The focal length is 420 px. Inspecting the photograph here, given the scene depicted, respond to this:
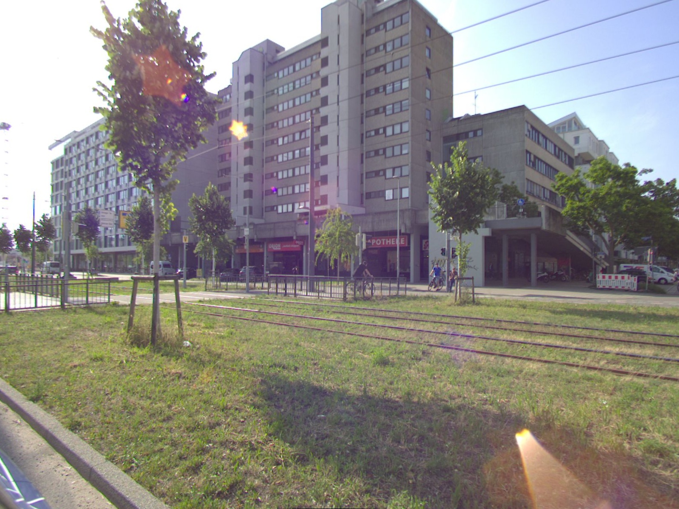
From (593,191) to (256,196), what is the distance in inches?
2131

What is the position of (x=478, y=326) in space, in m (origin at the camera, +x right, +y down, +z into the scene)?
(3.41, 1.72, 10.45)

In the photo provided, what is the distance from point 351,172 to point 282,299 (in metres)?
41.3

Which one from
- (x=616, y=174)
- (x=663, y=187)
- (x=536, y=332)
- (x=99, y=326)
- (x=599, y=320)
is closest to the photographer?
(x=536, y=332)

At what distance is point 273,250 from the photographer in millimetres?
52835

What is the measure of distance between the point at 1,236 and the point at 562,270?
72.0m

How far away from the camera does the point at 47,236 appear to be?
45.8m

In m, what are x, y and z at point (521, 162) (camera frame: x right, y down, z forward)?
(22.36, -11.03, 52.09)

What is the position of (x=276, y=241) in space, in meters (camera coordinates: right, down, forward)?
(-8.27, -1.58, 55.25)

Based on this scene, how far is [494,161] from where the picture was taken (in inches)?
2139

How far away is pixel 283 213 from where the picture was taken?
6917 cm

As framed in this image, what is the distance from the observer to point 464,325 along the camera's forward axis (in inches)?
419

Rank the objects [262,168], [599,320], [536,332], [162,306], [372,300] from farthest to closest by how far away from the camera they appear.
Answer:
[262,168] > [372,300] > [162,306] > [599,320] > [536,332]

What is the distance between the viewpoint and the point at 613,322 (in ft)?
37.0

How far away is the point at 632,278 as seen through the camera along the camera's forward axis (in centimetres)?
3004

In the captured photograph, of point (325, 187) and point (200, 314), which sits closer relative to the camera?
point (200, 314)

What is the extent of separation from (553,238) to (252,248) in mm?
35270

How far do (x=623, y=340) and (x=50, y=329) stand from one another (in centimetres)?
1226

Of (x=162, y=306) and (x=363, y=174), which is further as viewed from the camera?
(x=363, y=174)

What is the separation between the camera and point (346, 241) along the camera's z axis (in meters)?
36.2

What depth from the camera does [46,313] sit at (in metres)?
12.9

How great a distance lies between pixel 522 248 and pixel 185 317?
4697cm

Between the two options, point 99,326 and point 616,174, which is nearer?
point 99,326
